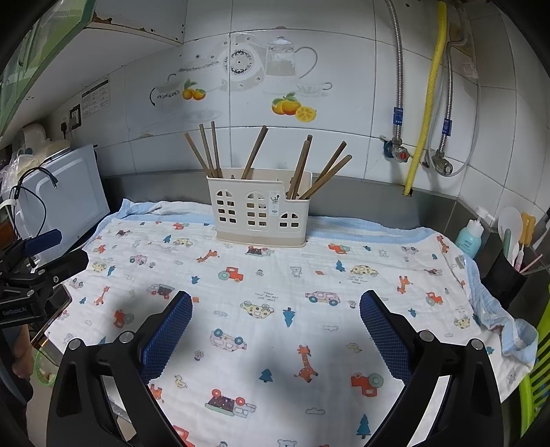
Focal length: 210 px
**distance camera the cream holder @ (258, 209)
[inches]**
Around 15.4 in.

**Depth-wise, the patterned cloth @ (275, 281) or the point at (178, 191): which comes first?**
The patterned cloth @ (275, 281).

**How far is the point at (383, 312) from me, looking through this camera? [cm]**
Around 8.4 cm.

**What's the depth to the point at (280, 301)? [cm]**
Around 32.0 cm.

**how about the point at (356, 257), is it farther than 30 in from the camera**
No.

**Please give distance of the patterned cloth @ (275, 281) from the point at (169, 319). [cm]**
Around 28.1 cm.

